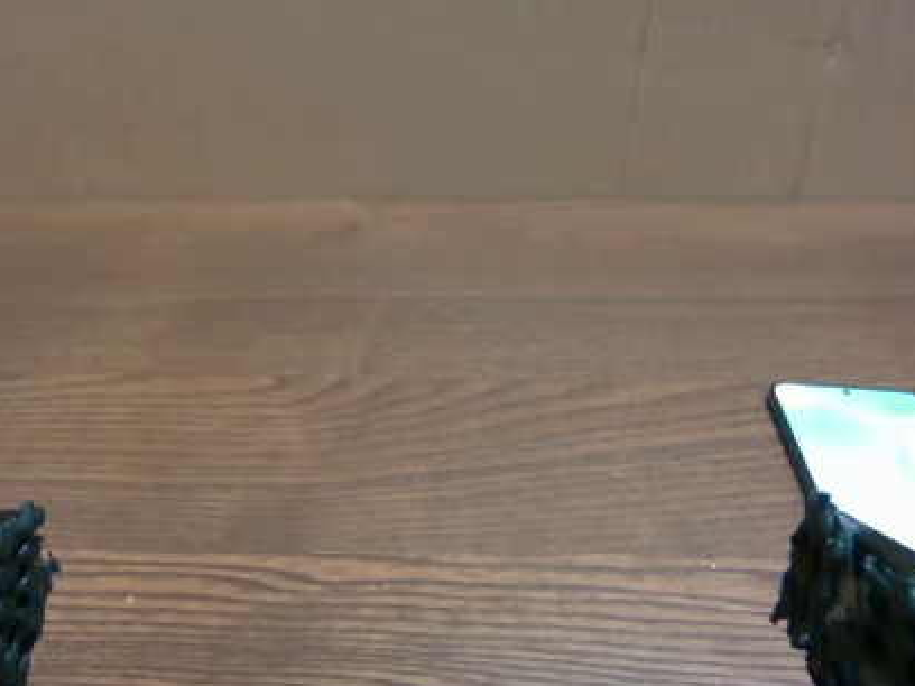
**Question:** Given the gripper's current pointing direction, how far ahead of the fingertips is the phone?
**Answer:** 19.7 centimetres or so.

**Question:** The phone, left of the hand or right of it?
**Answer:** Confirmed: right.

